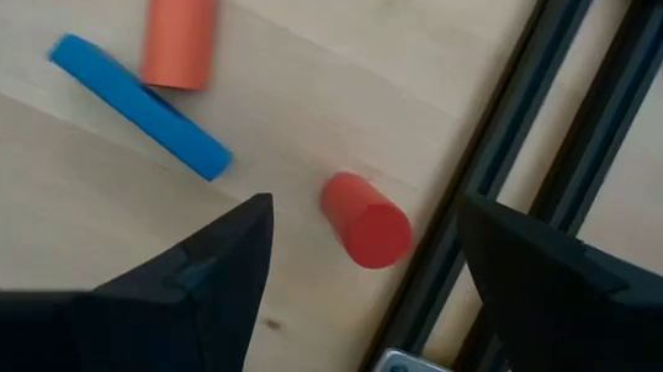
Suppose the orange cylinder located at (178, 20) were carried across to the other side of the gripper. Would the gripper then be to the left of it, as the camera sees it?

yes

In a y-up frame laid over the photo, is the y component of the offset vector from the black frame rail located at (590, 141) toward the red cylinder located at (366, 221) positive or negative?

negative

Counting items across the picture from one side, which side, left or right, should you count from for the black frame rail located at (590, 141) to be counted before the blue bar located at (139, 107)?

right

With x increasing toward the image's left edge, which of the red cylinder located at (366, 221) or the blue bar located at (139, 107) has the smaller x?

the red cylinder

Does hugging the right side of the frame give less or more clearance from the orange cylinder located at (178, 20) than hugging the left side?

more

